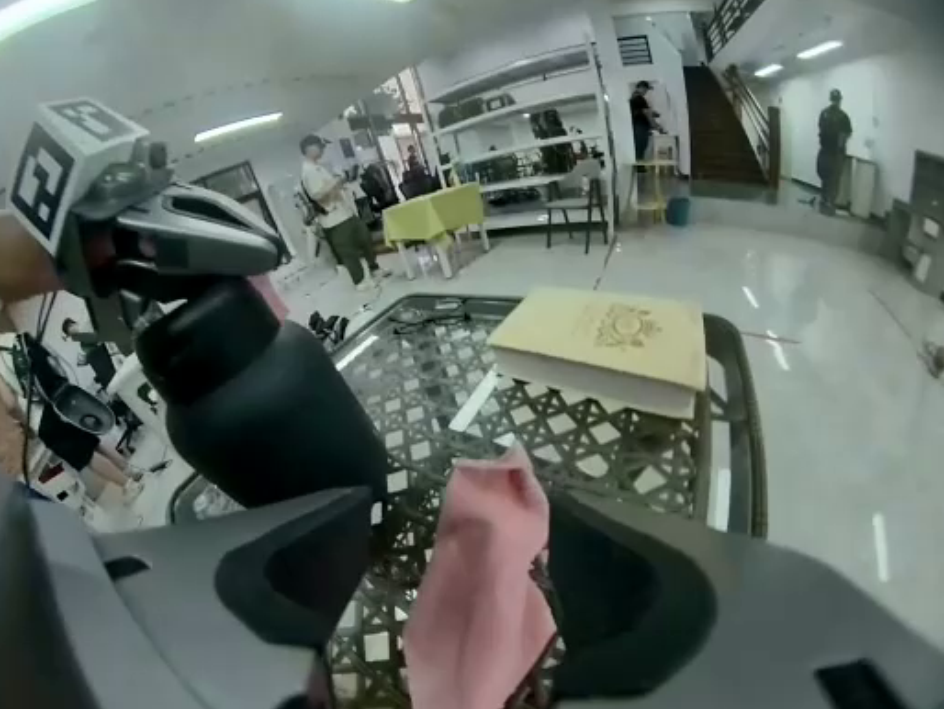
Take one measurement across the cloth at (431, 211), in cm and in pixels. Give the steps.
True size ≈ 37.7 cm
Opposite edges: (425, 194), (440, 238)
Size in pixels = √((440 - 425)² + (238 - 194)²) = 46 px
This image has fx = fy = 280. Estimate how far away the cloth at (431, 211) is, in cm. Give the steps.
Distance from the camera = focal length · true size / size in pixels = 280 · 37.7 / 46 = 229.5 cm
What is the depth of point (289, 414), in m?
0.157
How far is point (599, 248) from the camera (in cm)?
219.2
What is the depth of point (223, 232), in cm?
12.8
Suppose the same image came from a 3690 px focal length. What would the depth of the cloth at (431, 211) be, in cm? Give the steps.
Distance from the camera = focal length · true size / size in pixels = 3690 · 37.7 / 46 = 3024.2 cm
